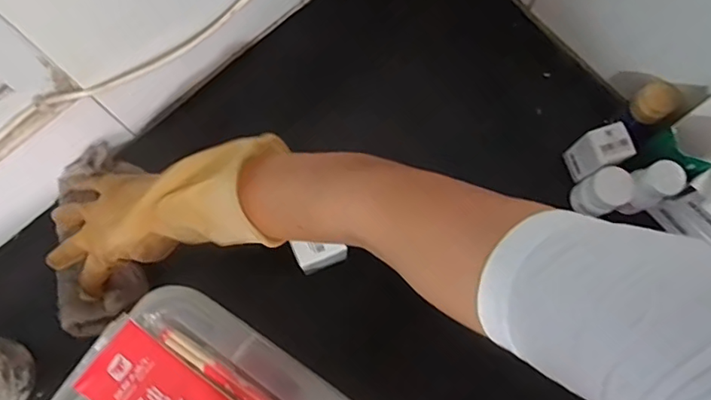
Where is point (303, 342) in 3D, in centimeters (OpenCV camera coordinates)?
(-7.8, 21.2, 79.0)

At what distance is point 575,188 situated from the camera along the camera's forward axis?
60.7cm

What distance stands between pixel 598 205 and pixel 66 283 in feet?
1.880

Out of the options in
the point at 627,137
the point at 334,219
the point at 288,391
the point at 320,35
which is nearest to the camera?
the point at 334,219

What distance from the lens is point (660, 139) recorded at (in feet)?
1.778

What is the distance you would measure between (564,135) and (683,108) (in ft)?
0.419

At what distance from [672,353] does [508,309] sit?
77 mm

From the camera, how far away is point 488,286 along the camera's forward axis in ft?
0.912

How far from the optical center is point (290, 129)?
2.524 feet

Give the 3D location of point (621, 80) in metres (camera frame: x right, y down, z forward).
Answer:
(0.306, -0.137, 0.631)

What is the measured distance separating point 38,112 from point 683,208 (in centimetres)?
64.3

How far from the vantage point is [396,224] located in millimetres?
326

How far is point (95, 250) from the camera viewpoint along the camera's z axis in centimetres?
51.6

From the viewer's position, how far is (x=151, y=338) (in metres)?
0.393

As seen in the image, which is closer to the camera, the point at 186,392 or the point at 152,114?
the point at 186,392

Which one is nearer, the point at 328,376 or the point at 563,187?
the point at 563,187

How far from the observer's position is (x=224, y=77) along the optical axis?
736mm

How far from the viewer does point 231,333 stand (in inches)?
16.37

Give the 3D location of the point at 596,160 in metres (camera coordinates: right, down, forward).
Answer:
(0.249, -0.041, 0.564)

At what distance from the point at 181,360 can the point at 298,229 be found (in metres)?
0.130

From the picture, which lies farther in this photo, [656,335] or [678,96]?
[678,96]

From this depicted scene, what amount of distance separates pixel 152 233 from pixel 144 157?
26.3 cm

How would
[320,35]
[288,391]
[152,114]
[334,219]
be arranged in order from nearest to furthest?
[334,219], [288,391], [152,114], [320,35]
